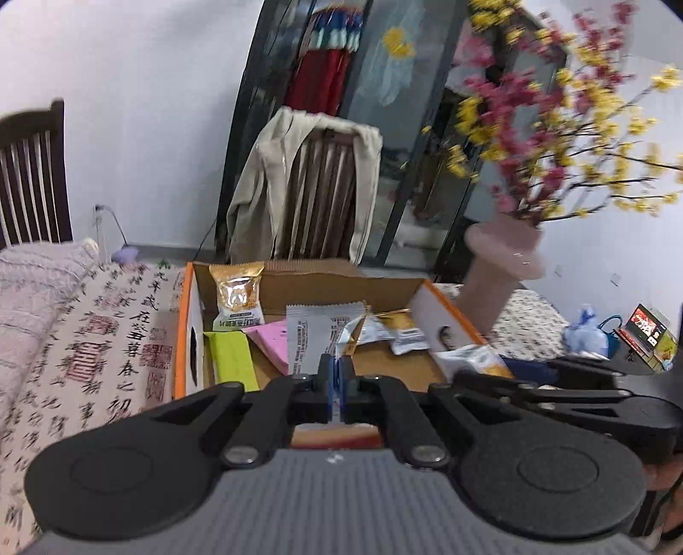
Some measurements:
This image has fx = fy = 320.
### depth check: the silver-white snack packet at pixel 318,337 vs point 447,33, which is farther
Point 447,33

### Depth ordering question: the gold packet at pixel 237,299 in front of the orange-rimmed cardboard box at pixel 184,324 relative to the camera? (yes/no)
No

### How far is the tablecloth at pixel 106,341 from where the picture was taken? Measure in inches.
10.8 in

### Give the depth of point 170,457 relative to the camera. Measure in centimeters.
5.4 cm

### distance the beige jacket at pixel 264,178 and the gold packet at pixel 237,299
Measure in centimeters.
75.3 cm

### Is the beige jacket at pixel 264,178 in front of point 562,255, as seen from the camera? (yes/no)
Yes

